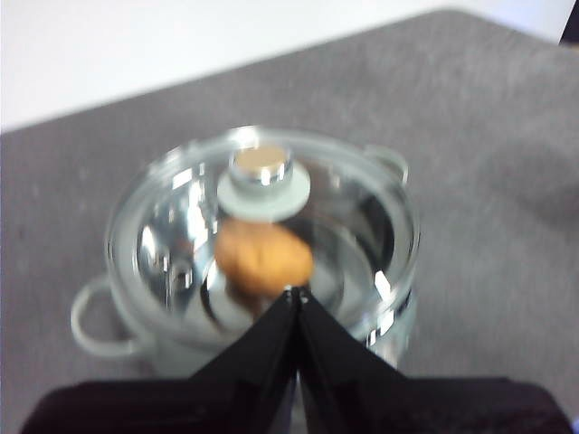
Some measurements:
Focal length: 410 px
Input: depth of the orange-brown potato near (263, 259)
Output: roughly 342 millimeters
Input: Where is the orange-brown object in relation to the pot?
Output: Inside the pot, under the lid
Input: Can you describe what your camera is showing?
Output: A silver pot with a clear lid sits on a dark grey surface with an orange-brown object inside, and dark gripper fingers are at the bottom of the view.
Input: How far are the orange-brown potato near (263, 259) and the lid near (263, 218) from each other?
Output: roughly 66 millimeters
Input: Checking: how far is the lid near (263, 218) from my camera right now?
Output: roughly 286 millimeters
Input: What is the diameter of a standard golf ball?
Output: A standard golf ball is about 43 mm in diameter.
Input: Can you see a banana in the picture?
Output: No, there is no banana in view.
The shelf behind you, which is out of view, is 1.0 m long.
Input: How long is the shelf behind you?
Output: The shelf behind you is 1.0 m long.
